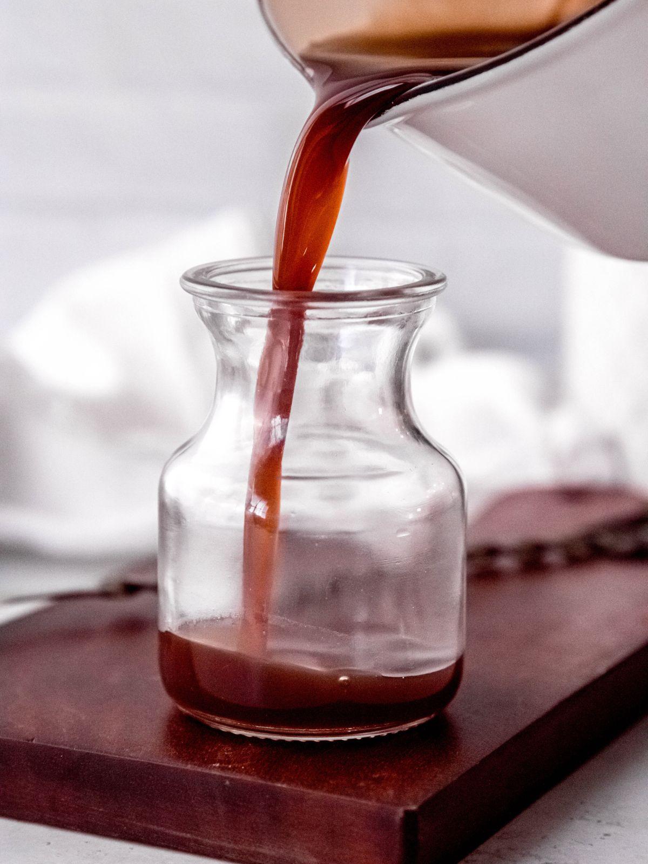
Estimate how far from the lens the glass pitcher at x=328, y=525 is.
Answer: The glass pitcher at x=328, y=525 lies at roughly 43.7 cm from the camera.
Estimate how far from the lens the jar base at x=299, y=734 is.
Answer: The jar base at x=299, y=734 lies at roughly 43.3 cm from the camera.
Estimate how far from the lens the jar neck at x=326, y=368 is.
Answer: The jar neck at x=326, y=368 lies at roughly 44.6 cm from the camera.
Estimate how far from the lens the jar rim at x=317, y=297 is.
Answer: The jar rim at x=317, y=297 lies at roughly 42.7 cm from the camera.
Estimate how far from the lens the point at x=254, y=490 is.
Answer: The point at x=254, y=490 lies at roughly 44.1 cm from the camera.
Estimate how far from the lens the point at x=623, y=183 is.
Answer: The point at x=623, y=183 lies at roughly 43.3 cm from the camera.
